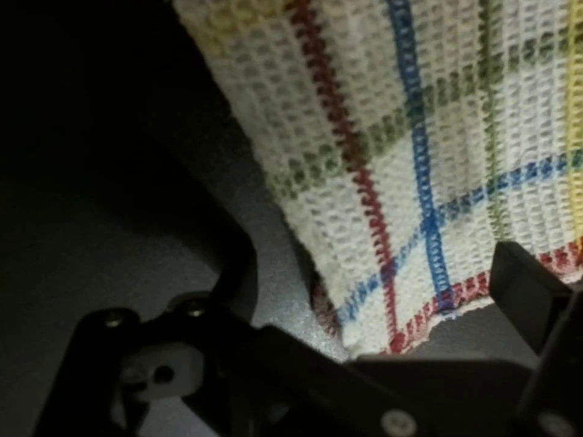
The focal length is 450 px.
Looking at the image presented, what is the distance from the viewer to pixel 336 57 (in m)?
0.116

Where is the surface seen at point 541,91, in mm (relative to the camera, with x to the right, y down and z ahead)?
(83, -42, 147)

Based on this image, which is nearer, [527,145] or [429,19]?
[429,19]

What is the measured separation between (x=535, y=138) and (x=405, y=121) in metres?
0.055

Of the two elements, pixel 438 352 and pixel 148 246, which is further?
pixel 438 352

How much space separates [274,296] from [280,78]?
8.0 cm

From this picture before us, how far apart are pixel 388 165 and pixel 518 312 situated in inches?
2.47

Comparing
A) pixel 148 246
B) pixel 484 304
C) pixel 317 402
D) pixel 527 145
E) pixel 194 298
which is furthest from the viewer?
pixel 484 304

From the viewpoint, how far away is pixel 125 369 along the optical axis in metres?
0.093

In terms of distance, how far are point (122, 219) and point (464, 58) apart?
11.5 cm

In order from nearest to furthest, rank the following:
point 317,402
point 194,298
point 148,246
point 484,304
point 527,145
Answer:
point 317,402
point 194,298
point 148,246
point 527,145
point 484,304

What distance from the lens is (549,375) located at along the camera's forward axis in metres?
0.081

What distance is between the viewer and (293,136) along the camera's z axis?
0.402 feet

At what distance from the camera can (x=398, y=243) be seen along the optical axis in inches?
5.95

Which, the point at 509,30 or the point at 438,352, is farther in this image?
the point at 438,352

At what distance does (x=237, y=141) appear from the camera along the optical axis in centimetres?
13.3

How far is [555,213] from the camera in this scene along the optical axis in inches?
6.64

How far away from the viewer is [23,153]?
118mm

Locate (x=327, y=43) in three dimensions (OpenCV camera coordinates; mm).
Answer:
(9, -45, 114)

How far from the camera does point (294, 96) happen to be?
0.118m

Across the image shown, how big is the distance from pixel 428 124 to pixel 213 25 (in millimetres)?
74

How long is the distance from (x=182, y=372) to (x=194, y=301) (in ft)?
0.062

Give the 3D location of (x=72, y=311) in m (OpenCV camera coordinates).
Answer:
(-0.070, 0.030, 0.142)
